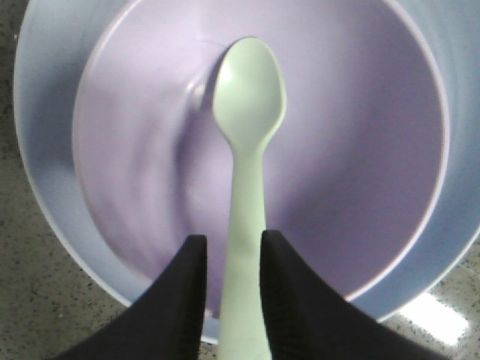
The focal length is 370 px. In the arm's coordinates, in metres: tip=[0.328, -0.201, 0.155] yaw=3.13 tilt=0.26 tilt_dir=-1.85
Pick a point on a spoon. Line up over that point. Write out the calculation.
Spoon: pixel (249, 94)
Where the gripper would land: (231, 237)
Gap right in the image ≈ 0.010 m
Gap up in the image ≈ 0.054 m
Image right, in the arm's axes = (cos(yaw), sin(yaw)) = (cos(3.13), sin(3.13)) = (-1.000, 0.012)
Image up, in the arm's axes = (-sin(yaw), cos(yaw)) = (-0.012, -1.000)
Move = gap right · image right + gap up · image up = 0.010 · (-1.000, 0.012) + 0.054 · (-0.012, -1.000) = (-0.011, -0.054) m
New position = tip + move = (0.328, -0.201) + (-0.011, -0.054) = (0.317, -0.255) m
Distance to move = √((-0.011)² + (-0.054)²) = 0.055 m
Lined up before the move (within 0.02 m)? 0.055 ≥ 0.02, so no
